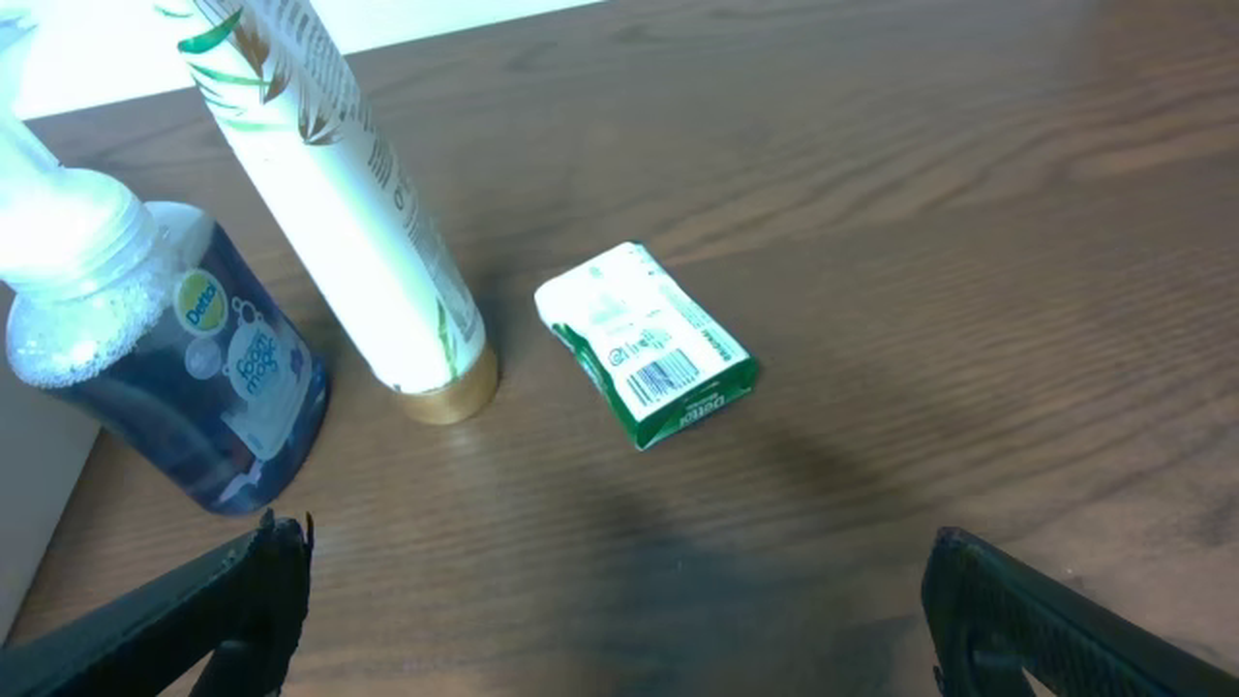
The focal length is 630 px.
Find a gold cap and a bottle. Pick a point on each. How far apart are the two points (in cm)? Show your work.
Gold cap: pixel (440, 407), depth ≈ 25.8 cm
Bottle: pixel (151, 337), depth ≈ 19.8 cm
Gap across the image ≈ 8.0 cm
Depth gap = 25.8 - 19.8 = 6.0 cm
Straight-line distance = √(gap across the image² + depth gap²) = √(8.0² + 6.0²) = 10.0 cm
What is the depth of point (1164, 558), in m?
0.196
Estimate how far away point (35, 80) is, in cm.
53.5
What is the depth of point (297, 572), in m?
0.094
